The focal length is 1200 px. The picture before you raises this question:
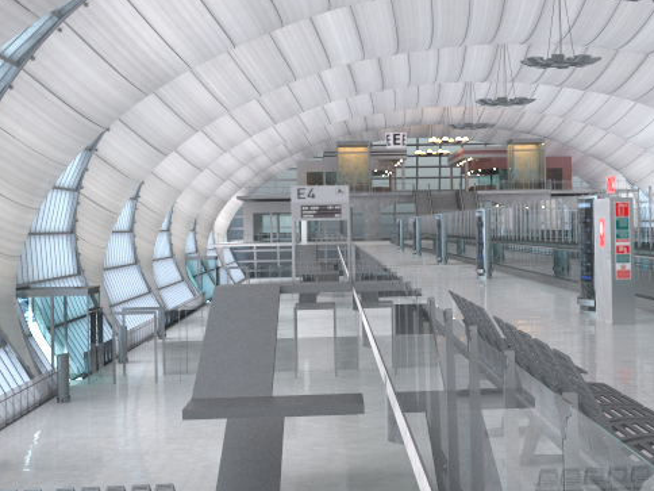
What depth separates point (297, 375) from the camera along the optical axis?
174ft

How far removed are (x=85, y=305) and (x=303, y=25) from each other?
18906 millimetres

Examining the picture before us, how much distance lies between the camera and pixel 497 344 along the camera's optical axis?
27.8 ft

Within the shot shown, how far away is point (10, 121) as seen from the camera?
4474 cm

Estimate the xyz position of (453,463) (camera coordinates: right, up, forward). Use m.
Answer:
(0.58, -0.99, 5.46)

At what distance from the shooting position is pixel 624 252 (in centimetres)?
1684

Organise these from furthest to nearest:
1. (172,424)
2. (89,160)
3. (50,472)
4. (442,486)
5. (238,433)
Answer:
(89,160) → (172,424) → (50,472) → (238,433) → (442,486)

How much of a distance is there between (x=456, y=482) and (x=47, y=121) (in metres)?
42.3

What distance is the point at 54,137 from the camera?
4664 cm

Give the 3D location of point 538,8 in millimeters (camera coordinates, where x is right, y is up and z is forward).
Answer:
(11200, 12549, 62527)

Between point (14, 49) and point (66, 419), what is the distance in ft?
41.9

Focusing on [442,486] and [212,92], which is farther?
[212,92]

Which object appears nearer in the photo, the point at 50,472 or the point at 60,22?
the point at 50,472

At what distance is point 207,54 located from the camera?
4861 centimetres

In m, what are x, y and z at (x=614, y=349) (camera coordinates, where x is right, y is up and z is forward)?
(3.30, -1.20, 13.57)

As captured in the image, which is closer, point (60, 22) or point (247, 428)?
point (247, 428)

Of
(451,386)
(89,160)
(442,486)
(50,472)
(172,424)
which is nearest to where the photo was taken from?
(451,386)

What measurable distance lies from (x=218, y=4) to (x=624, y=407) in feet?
132

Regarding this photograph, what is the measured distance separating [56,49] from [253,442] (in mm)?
19780

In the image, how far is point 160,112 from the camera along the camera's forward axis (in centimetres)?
6342

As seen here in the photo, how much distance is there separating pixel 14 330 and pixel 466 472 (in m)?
45.7

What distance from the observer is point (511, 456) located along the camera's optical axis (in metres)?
3.64

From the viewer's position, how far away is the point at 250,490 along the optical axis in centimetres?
2759
